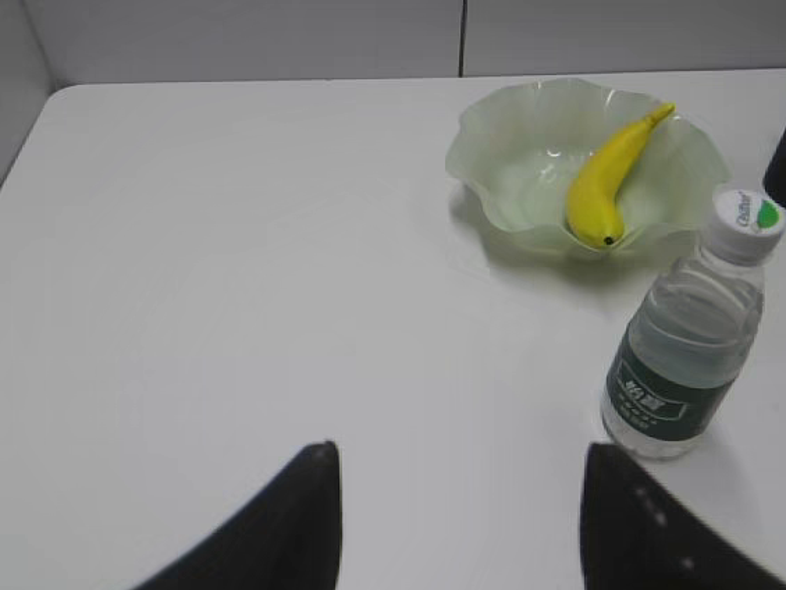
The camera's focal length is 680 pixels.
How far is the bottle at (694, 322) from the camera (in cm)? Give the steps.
True size ≈ 5.7 cm
Edge pixels: (645, 293), (748, 354)
Apparent size = √((748 − 645)² + (354 − 293)²) = 120 px
Distance from the camera = focal length × true size / apparent size = 680 × 5.7 / 120 = 32.3 cm
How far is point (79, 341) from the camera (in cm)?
44.6
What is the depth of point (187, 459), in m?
0.390
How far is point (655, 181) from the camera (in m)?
0.572
